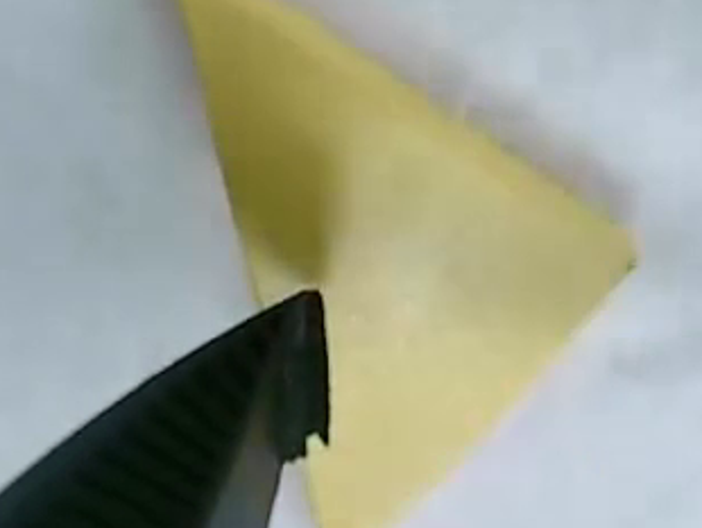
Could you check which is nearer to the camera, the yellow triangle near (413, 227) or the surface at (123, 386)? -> The yellow triangle near (413, 227)
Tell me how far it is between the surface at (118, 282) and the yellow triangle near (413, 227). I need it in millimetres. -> 42 mm
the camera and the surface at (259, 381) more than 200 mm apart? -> No
